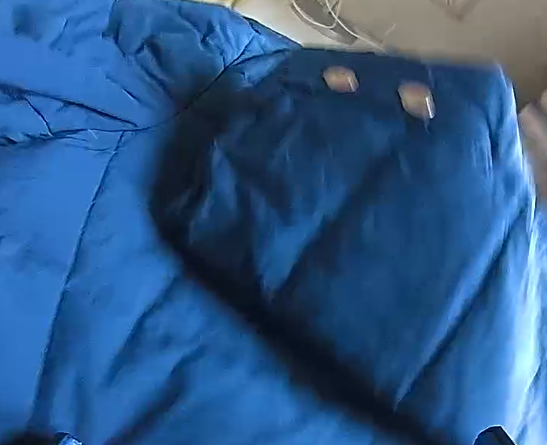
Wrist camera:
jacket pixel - (247, 413)
